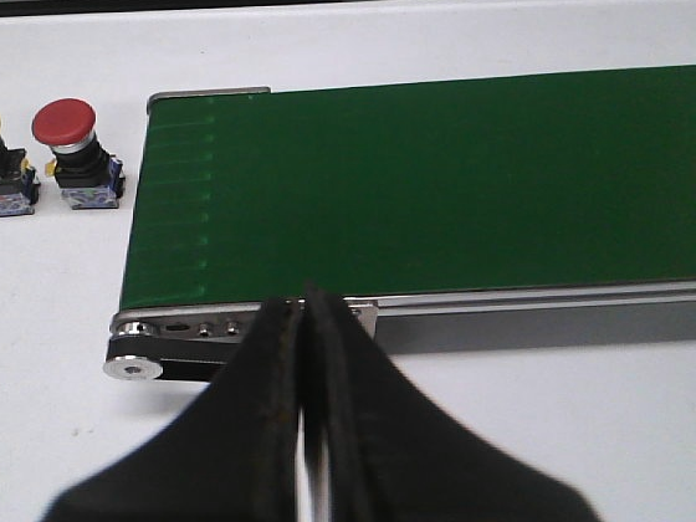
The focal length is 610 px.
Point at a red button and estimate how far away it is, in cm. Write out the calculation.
Position in the image: (65, 121)
Edge pixels: (32, 121), (93, 121)
Apparent size = 93 - 32 = 61 px
Real size ≈ 3.7 cm
Depth = focal length · real size / apparent size = 610 · 3.7 / 61 = 37.0 cm
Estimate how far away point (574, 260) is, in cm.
30.8
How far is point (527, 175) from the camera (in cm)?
34.3
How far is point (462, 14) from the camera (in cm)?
54.4
